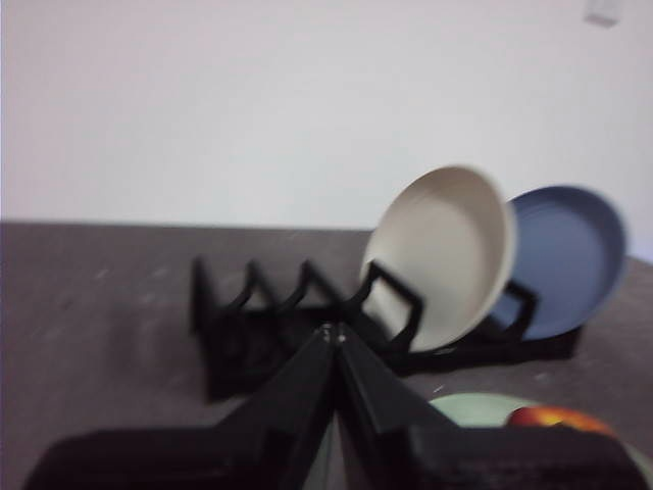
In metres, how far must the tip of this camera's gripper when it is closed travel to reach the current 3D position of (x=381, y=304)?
0.40

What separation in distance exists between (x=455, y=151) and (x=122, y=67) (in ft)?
1.92

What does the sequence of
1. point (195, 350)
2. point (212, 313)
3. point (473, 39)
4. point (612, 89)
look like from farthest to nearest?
point (612, 89), point (473, 39), point (195, 350), point (212, 313)

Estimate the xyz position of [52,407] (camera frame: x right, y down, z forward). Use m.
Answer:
(-0.198, 0.114, 0.328)

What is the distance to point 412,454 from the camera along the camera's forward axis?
5.4 centimetres

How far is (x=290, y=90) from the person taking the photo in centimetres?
74.2

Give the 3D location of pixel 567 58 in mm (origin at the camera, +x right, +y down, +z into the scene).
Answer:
(461, -369, 918)

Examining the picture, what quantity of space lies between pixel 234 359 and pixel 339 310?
0.10 m

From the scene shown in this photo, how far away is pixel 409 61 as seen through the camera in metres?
0.80

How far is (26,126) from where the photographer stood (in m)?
0.63

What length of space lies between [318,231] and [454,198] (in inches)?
14.31

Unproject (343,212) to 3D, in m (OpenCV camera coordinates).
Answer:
(0.017, -0.060, 0.850)

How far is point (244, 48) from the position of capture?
0.70 m

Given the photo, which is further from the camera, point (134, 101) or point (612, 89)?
point (612, 89)

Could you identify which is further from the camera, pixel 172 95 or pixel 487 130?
pixel 487 130

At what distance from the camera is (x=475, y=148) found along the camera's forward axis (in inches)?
35.82

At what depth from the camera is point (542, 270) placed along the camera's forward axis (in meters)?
0.53

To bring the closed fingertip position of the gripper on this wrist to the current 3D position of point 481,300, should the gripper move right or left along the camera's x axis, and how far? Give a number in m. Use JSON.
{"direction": "right", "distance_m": 0.127}

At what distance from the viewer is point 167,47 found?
66.6cm

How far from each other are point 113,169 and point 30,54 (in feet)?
0.58

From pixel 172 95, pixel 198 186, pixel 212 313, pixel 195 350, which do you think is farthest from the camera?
pixel 198 186

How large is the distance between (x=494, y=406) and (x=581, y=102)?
0.82 m

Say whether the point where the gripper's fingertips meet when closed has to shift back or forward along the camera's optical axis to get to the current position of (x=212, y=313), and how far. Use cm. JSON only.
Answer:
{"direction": "forward", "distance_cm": 23.0}

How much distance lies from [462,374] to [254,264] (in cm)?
22.8

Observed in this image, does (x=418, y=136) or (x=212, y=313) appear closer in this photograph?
(x=212, y=313)

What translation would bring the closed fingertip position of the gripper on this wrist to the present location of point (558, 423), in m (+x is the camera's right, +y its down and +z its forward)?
(0.140, 0.082, 0.169)

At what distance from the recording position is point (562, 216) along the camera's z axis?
549mm
